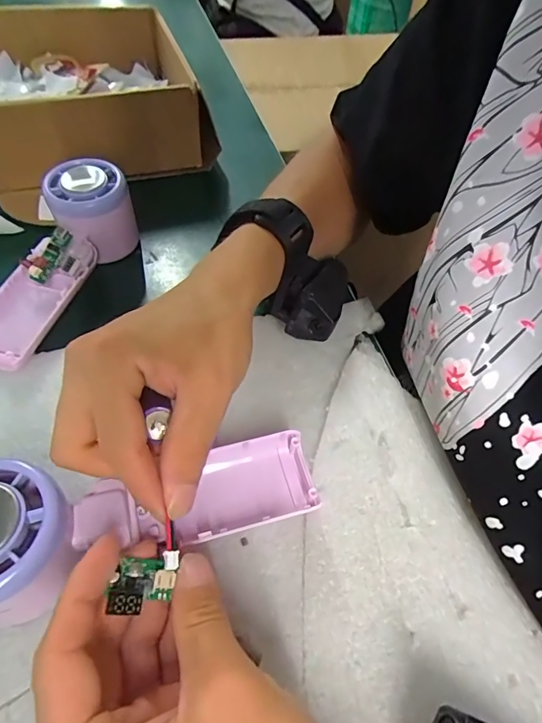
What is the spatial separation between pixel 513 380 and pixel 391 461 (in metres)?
0.08

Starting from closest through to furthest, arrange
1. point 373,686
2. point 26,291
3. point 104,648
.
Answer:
1. point 104,648
2. point 373,686
3. point 26,291

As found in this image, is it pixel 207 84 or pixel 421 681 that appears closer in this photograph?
pixel 421 681

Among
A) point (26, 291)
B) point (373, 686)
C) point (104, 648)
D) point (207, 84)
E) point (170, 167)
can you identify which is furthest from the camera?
point (207, 84)

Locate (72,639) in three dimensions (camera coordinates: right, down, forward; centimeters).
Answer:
(-6.4, 9.0, 14.0)

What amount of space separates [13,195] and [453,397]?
391 millimetres

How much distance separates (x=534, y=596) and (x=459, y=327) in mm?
131

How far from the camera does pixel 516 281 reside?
7.82 inches

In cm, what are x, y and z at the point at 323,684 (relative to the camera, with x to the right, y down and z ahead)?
(2.3, 14.0, 18.5)

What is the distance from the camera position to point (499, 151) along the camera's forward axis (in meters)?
0.19

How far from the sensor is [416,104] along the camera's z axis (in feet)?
0.78

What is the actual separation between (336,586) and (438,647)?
5.2cm

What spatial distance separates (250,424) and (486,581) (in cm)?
14.6

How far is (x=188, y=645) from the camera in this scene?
148mm

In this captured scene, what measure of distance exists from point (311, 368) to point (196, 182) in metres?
0.25

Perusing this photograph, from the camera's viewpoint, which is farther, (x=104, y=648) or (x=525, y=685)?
(x=525, y=685)

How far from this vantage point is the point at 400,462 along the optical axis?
243 millimetres

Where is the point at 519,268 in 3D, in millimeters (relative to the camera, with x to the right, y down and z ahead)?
(114, -42, 197)

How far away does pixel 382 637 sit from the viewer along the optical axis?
19.4 cm

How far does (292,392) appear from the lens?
0.27m

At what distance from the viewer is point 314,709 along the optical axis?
180 millimetres

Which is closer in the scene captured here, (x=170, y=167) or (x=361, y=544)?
(x=361, y=544)

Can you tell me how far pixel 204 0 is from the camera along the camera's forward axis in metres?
1.16
